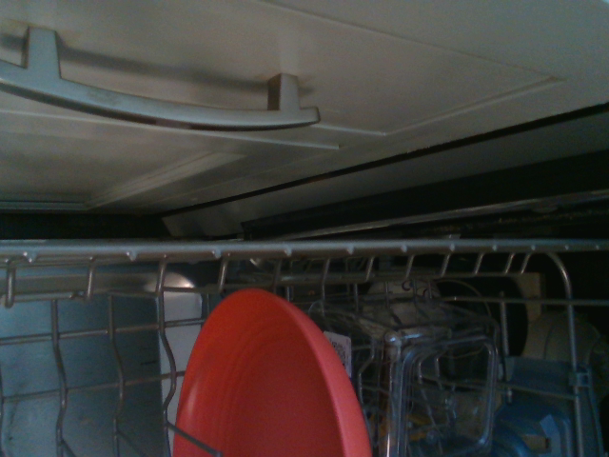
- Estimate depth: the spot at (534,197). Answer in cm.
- 38.7 centimetres
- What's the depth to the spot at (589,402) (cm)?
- 42.2 centimetres
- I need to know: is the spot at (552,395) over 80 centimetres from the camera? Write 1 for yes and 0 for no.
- 0
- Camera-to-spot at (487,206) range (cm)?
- 41.8 centimetres
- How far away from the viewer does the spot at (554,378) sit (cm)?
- 44.0 centimetres
